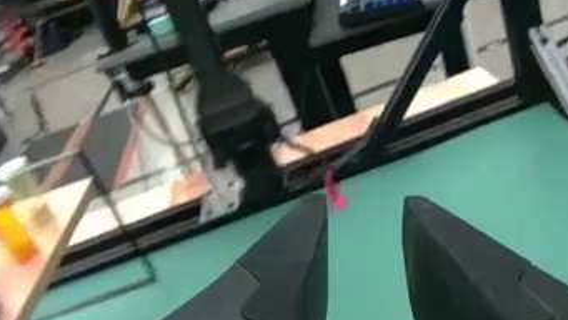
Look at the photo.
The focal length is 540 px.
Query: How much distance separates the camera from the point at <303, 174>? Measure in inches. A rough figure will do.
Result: about 27 in
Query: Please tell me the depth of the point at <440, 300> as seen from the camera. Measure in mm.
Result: about 84 mm
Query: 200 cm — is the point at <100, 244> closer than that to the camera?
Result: yes
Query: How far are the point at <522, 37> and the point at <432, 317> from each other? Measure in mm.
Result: about 597 mm
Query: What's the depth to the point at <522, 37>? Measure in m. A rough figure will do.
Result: about 0.60 m
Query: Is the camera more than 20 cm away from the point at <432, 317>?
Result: no
